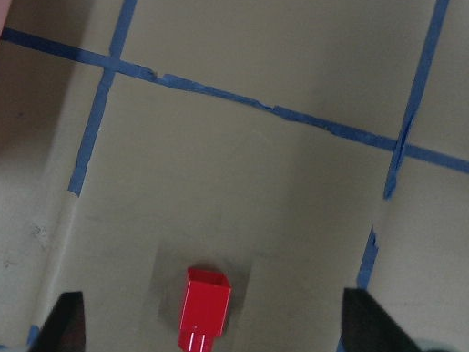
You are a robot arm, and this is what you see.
The red block located at (209, 288) lies roughly 142 mm from the fingertips.
